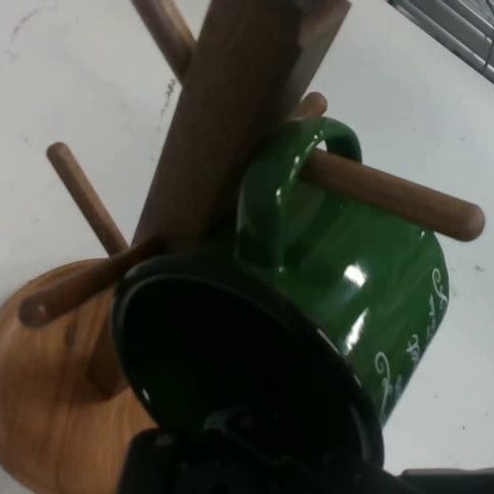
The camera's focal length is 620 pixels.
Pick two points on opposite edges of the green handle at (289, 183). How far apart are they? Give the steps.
Actual size ≈ 4.6 cm
Endpoints: (237, 255), (335, 120)
Size in pixels = sqrt((335 - 237)^2 + (255 - 120)^2) = 167 px
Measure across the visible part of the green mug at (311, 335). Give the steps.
Actual size ≈ 7.3 cm
Endpoints: (212, 232), (388, 416)
Size in pixels = sqrt((388 - 212)^2 + (416 - 232)^2) = 255 px
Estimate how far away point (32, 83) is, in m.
0.46
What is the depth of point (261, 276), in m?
0.16
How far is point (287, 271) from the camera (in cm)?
16.3
